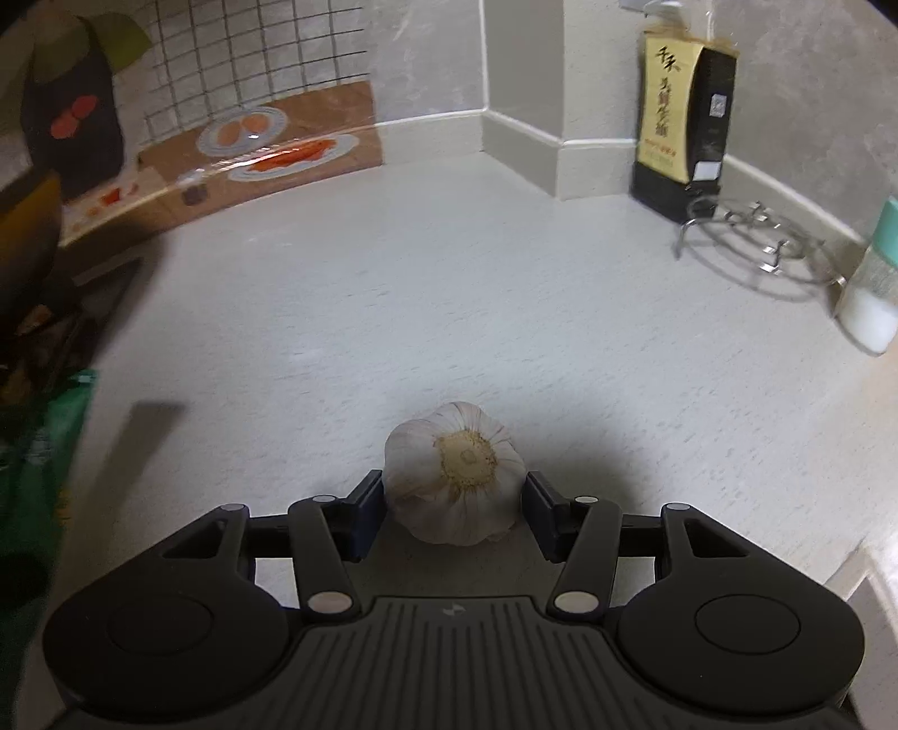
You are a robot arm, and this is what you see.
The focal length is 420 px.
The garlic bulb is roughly 4 cm across.
